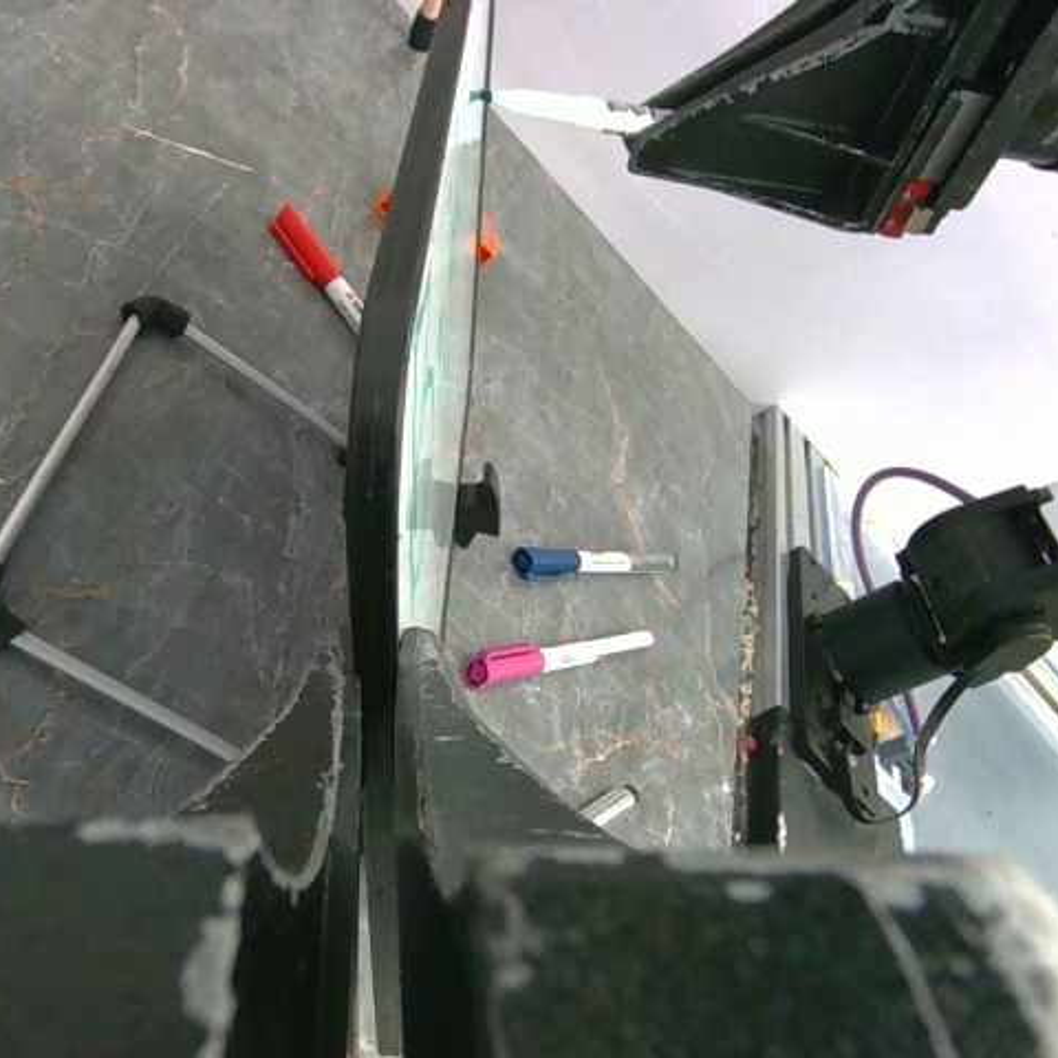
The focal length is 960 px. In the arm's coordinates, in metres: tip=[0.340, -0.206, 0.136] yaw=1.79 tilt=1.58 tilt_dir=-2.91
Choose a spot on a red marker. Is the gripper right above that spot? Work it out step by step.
Red marker: pixel (294, 232)
Going straight down, the gripper lands at: (63, 887)
Offset right in the image ≈ 0.035 m
Offset up in the image ≈ 0.301 m
Image right, in the arm's axes = (cos(yaw), sin(yaw)) = (cos(1.79), sin(1.79)) = (-0.217, 0.976)
Image up, in the arm's axes = (-sin(yaw), cos(yaw)) = (-0.976, -0.217)
Move = offset right × image right + offset up × image up = 0.035 × (-0.217, 0.976) + 0.301 × (-0.976, -0.217) = (-0.301, -0.031) m
Goal = tip + move = (0.340, -0.206) + (-0.301, -0.031) = (0.039, -0.237) m
Distance to move = √((-0.301)² + (-0.031)²) = 0.303 m
Lined up (within 0.02 m)? 0.303 ≥ 0.02, so no
